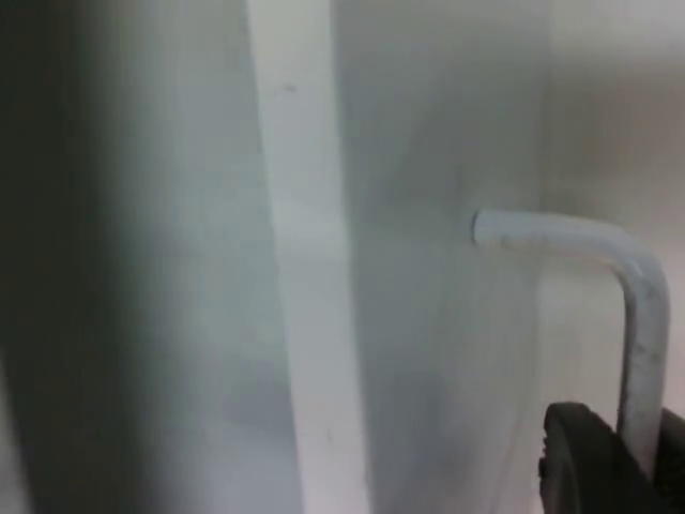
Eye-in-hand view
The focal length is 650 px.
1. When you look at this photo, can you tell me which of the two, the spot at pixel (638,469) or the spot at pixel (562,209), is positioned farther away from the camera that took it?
The spot at pixel (562,209), by depth.
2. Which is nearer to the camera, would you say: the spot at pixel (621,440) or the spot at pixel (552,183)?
the spot at pixel (621,440)
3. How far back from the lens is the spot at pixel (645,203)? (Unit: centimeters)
About 14.4 cm from the camera.
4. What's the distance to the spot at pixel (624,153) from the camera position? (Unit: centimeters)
I'd say 14.4 cm.
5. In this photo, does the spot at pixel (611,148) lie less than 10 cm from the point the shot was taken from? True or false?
false
